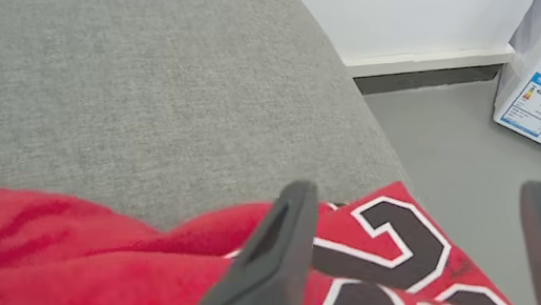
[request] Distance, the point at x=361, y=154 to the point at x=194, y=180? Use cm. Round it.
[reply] About 8 centimetres, straight-line.
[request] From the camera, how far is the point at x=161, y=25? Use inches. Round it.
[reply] Somewhere near 12 inches.
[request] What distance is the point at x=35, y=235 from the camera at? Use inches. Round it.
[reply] Looks like 7 inches.
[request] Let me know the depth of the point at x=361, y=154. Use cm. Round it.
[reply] Looks like 26 centimetres.
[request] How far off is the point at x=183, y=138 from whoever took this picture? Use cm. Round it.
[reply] Maybe 24 centimetres.
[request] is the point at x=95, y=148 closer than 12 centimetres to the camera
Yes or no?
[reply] no
